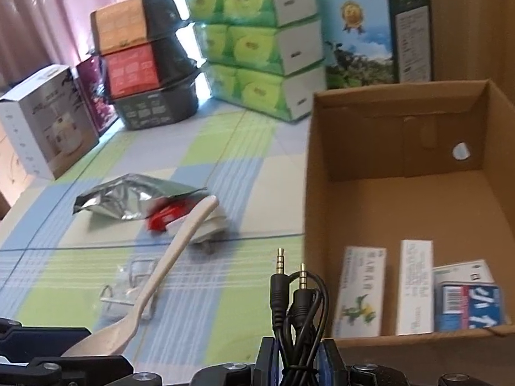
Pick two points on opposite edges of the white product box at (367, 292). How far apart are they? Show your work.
Physical size ~ 3.9 cm
Edge pixels: (339, 291), (383, 294)
Size in the image = sqrt((383 - 339)**2 + (294 - 291)**2) = 44 px
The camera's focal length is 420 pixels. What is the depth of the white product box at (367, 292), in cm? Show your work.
Distance from the camera = focal length * physical size / size in the image = 420 * 3.9 / 44 = 37.2 cm
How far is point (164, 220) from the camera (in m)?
0.50
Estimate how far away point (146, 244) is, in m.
0.51
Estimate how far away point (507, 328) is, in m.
0.20
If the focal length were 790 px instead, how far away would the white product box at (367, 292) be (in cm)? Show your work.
Distance from the camera = focal length * physical size / size in the image = 790 * 3.9 / 44 = 70.0 cm
